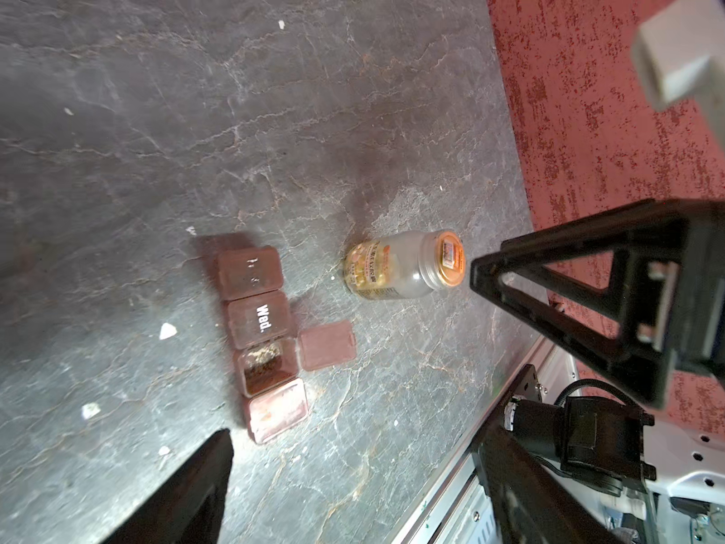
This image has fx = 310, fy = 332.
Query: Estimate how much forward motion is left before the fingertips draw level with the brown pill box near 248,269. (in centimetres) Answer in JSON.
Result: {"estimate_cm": 11.3}
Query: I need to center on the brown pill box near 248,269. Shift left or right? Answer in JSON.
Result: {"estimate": "left"}
